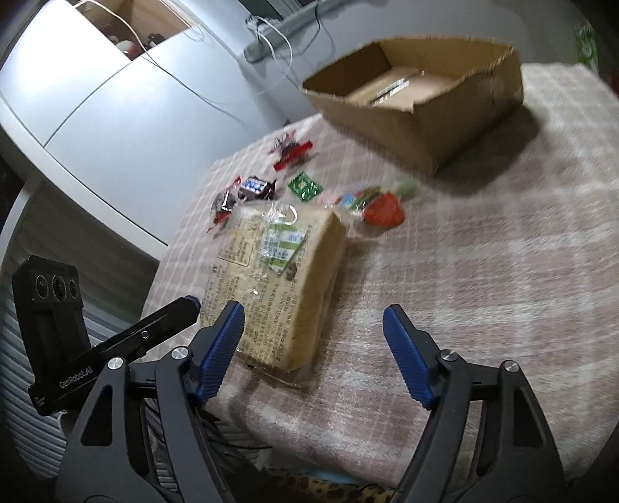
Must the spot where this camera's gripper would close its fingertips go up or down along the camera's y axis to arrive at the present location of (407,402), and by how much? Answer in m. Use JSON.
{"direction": "down", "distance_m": 0.047}

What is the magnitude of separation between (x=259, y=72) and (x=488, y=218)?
31.98 inches

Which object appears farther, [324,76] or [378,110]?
[324,76]

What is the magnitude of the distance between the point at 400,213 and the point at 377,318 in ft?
0.248

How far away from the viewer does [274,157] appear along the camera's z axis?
1.122ft

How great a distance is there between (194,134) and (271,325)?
22.21 inches

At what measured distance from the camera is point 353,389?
119mm

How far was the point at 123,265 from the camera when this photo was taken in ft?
1.481

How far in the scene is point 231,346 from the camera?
92 millimetres

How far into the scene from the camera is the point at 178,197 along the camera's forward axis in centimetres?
47.9

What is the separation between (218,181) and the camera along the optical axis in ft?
1.457

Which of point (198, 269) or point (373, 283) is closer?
point (373, 283)

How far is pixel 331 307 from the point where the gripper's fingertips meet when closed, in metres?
0.032

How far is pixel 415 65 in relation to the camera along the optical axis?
24.8 cm

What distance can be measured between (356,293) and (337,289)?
0.015m

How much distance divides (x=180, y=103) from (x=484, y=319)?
2.260ft

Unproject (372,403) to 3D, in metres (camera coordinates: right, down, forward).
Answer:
(0.034, 0.089, 0.108)

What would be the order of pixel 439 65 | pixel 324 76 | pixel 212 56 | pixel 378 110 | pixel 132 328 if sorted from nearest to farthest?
pixel 132 328, pixel 378 110, pixel 439 65, pixel 324 76, pixel 212 56

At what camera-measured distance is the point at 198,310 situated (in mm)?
132

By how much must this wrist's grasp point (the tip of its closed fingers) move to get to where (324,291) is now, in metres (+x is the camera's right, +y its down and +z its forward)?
(0.008, -0.007, 0.019)

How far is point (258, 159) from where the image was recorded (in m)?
0.372

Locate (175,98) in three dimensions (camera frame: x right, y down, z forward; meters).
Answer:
(-0.344, -0.371, 0.449)

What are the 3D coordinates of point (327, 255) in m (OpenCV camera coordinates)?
(0.010, 0.007, 0.147)

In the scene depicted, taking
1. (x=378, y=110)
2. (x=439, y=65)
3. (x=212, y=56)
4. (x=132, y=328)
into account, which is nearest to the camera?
(x=132, y=328)

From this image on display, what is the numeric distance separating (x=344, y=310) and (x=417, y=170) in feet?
0.414

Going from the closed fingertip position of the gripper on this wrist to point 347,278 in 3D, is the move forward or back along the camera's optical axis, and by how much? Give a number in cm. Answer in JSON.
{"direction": "forward", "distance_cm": 3.5}
